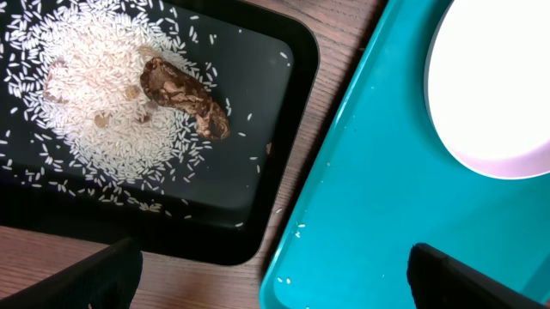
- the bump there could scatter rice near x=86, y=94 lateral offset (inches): left by 5.5
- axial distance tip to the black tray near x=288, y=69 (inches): 6.0
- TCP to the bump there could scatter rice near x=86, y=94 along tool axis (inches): 5.2
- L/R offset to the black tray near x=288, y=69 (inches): right by 0.4
